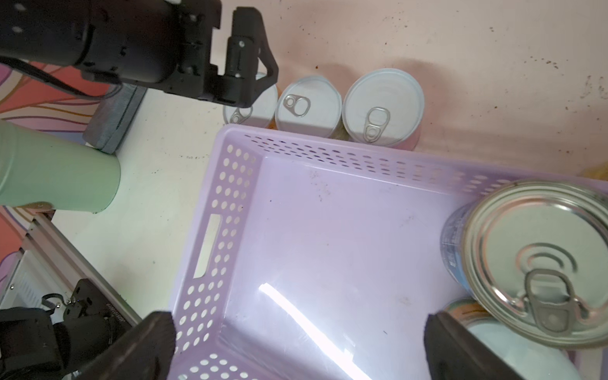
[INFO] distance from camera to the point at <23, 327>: 12.5in.
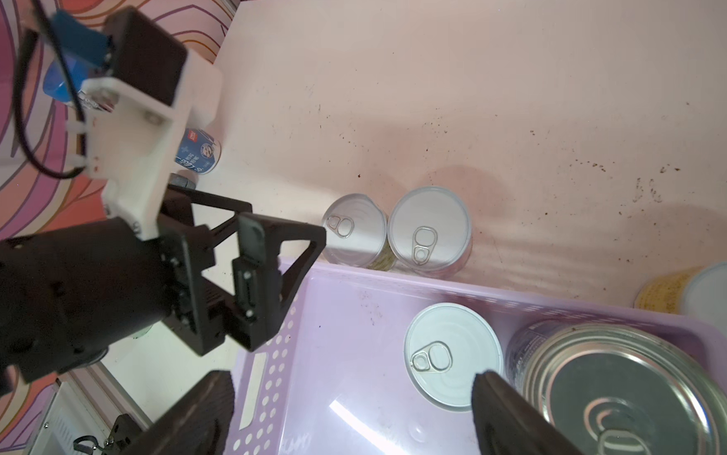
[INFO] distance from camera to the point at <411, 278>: 9.1in.
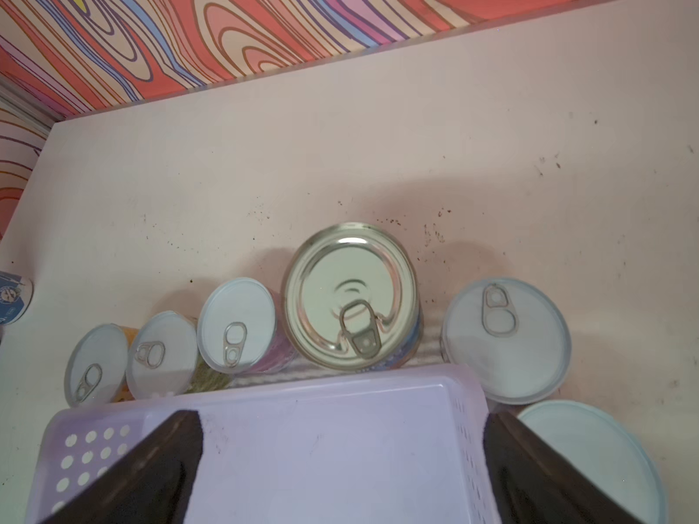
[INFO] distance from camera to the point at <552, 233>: 10.3in.
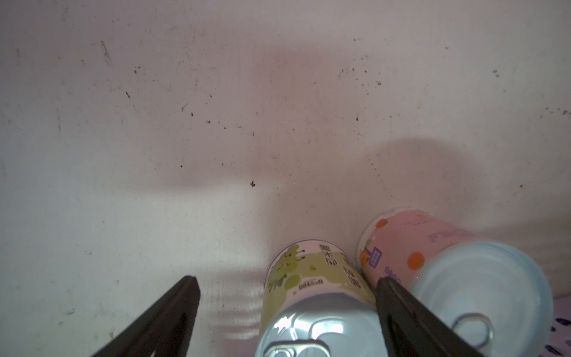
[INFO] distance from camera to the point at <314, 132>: 5.8in.
